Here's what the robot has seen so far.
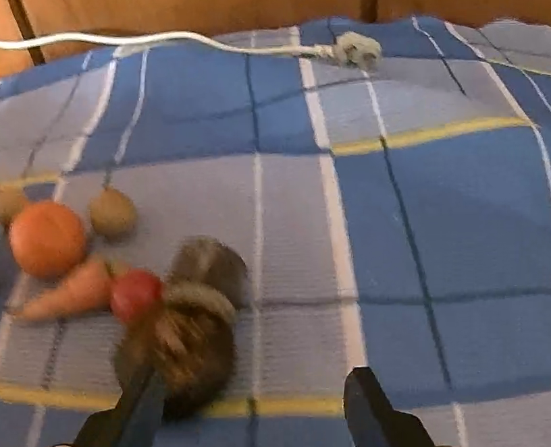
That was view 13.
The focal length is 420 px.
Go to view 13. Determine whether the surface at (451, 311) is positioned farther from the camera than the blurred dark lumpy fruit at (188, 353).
Yep.

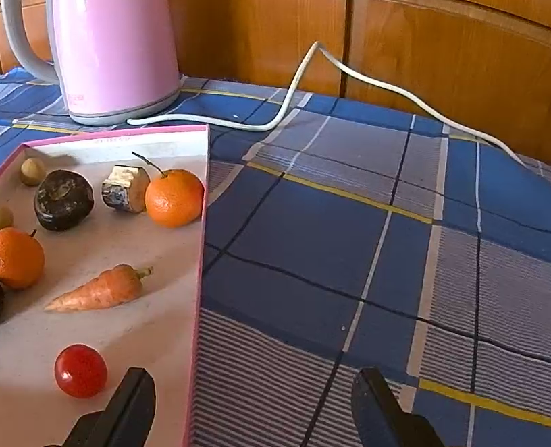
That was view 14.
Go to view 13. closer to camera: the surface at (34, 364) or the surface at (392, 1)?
The surface at (34, 364).

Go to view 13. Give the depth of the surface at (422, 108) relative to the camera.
0.235 metres.

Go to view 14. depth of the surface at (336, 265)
0.269 metres.

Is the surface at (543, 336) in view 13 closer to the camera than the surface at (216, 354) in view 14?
Yep.

